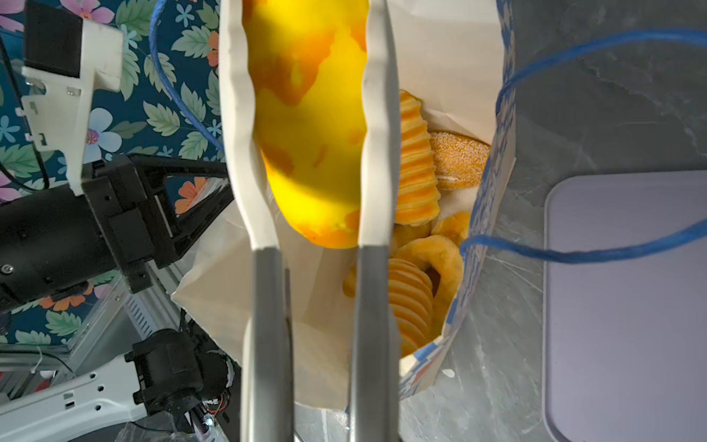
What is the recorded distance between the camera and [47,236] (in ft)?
0.59

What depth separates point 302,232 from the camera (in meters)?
0.13

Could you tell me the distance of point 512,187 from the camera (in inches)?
18.06

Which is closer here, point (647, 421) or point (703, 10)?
point (647, 421)

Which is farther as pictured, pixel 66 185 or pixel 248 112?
pixel 66 185

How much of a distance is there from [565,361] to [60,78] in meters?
0.47

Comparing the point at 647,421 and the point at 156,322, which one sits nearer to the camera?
the point at 647,421

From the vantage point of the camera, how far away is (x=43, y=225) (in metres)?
0.18

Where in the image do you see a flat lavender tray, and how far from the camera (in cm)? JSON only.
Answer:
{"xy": [663, 323], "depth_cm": 36.8}

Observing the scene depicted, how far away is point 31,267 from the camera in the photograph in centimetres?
17.6

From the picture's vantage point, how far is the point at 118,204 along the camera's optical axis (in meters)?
0.18

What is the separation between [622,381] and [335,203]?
1.280 ft

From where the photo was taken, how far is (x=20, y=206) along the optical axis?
179 millimetres

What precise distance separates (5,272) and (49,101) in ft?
0.29

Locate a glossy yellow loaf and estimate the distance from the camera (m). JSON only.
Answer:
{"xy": [307, 103], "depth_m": 0.110}

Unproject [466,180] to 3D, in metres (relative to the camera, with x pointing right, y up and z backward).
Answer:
(0.131, 0.043, -0.446)

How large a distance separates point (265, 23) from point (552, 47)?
502 mm

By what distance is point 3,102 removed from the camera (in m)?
0.42

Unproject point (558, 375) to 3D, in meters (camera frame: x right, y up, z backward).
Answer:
(0.208, -0.150, -0.381)
